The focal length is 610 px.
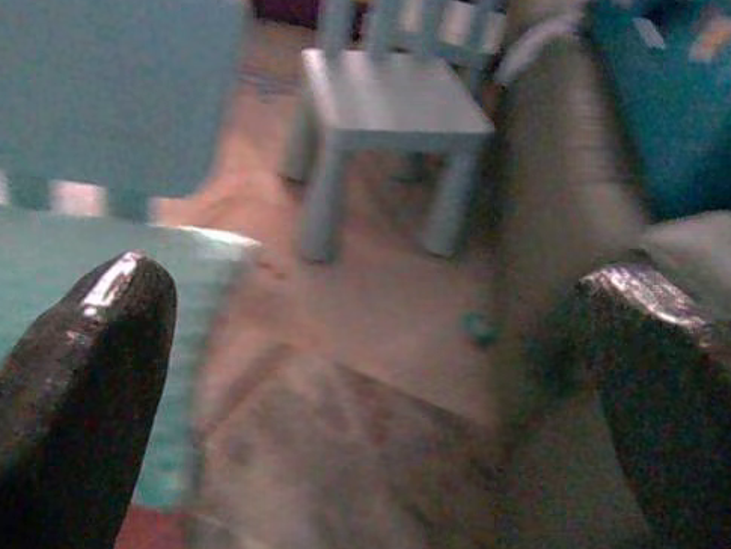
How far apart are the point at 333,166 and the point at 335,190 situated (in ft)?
0.186

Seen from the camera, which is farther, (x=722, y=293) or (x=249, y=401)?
(x=249, y=401)

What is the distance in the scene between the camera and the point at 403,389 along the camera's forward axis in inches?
41.03

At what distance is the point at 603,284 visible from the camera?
0.313ft

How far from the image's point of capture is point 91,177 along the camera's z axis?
53.0cm

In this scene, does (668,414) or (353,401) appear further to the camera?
(353,401)

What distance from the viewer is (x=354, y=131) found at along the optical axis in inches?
40.37

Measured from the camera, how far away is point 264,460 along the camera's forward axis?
0.905m

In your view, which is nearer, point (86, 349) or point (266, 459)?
point (86, 349)

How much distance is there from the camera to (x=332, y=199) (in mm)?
1126

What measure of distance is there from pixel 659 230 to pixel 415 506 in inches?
21.55

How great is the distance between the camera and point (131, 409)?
0.082 meters

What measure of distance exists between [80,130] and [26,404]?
1.681 ft

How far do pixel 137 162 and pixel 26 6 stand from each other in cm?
14.7

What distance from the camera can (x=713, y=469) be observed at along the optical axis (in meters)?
0.072

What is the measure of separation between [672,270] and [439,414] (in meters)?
0.575

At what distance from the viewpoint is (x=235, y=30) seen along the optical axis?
0.464 meters

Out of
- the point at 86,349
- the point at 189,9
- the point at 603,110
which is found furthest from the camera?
the point at 603,110

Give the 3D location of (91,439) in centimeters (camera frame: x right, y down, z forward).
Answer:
(-3.1, 1.9, 6.9)

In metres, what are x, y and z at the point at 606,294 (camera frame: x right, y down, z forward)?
(0.036, 0.003, 0.094)

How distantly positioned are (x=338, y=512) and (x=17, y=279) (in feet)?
1.974

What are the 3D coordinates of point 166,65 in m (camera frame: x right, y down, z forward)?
(-0.161, -0.169, 0.477)

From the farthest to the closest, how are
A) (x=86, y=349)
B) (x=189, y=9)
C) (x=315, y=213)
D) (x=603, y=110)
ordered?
1. (x=315, y=213)
2. (x=603, y=110)
3. (x=189, y=9)
4. (x=86, y=349)
